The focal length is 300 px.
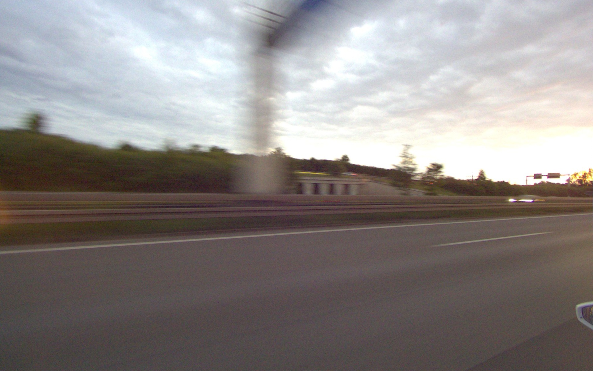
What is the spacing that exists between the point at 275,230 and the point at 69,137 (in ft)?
127

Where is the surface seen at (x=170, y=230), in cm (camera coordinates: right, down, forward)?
(-380, 123, 904)

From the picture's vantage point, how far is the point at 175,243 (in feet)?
25.8

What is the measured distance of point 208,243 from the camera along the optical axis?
7957mm

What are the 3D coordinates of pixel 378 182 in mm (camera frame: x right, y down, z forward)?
(21004, -1298, 79942)

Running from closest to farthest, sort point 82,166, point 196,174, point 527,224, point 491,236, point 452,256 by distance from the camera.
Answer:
1. point 452,256
2. point 491,236
3. point 527,224
4. point 82,166
5. point 196,174

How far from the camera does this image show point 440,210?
1810 cm

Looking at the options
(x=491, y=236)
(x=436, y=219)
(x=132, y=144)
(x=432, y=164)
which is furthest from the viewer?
(x=432, y=164)

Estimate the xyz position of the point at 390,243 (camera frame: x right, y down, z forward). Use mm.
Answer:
(2618, 1523, 8678)

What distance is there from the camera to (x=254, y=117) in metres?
12.2

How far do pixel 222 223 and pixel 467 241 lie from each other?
303 inches

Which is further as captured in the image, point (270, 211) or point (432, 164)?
point (432, 164)

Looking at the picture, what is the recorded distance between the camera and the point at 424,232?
1085 centimetres

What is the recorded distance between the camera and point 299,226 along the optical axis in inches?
440

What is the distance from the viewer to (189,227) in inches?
368

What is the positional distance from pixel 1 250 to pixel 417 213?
17158mm

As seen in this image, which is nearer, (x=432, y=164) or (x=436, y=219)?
(x=436, y=219)

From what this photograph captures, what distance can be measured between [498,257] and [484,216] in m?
12.4

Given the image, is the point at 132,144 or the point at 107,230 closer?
the point at 107,230

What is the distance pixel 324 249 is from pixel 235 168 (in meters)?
35.8

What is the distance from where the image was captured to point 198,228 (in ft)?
30.9

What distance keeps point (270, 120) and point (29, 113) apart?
3948cm

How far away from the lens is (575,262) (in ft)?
22.4
